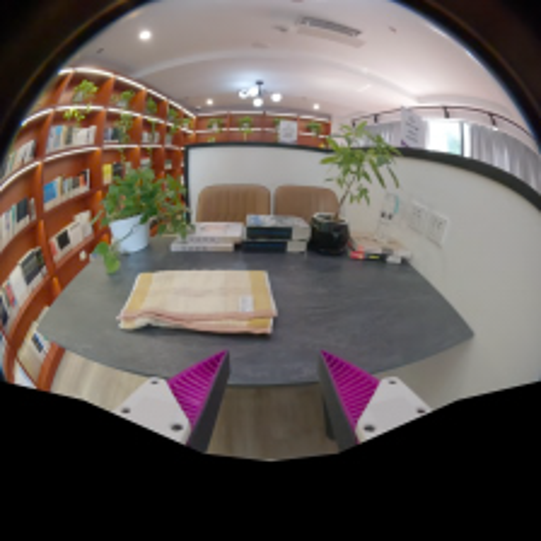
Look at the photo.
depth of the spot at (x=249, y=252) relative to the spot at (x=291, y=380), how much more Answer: 0.387 m
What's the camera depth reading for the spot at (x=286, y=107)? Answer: 3.712 m
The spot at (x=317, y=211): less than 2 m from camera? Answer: yes
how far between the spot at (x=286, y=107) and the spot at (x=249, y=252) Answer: 4.735 m
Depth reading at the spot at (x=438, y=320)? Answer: 0.408 m
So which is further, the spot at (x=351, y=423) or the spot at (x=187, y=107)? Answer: the spot at (x=187, y=107)
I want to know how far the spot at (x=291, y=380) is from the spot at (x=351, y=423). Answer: 0.249 m
